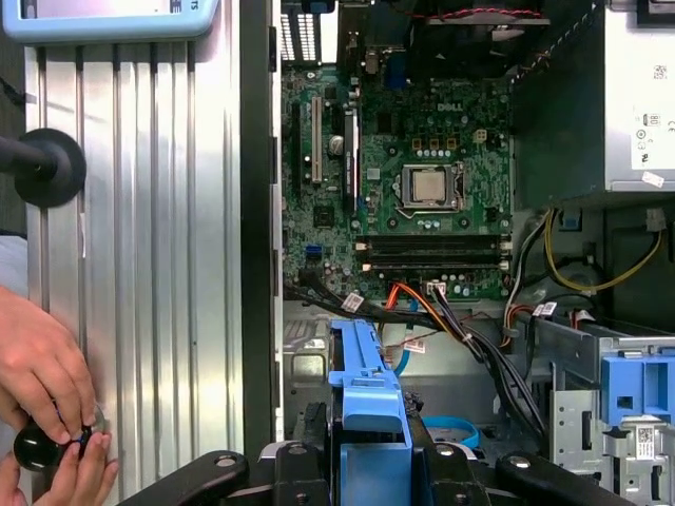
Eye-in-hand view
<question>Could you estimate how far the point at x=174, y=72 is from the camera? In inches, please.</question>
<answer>17.5 inches.</answer>
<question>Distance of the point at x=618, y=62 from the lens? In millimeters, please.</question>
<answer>296 millimeters.</answer>
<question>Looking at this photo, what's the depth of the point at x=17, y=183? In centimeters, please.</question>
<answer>43.2 centimeters.</answer>
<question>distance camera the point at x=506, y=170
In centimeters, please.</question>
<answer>43.6 centimeters.</answer>
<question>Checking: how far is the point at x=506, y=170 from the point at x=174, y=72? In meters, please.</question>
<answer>0.368 meters.</answer>
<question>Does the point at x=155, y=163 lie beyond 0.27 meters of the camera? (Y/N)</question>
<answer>Y.</answer>
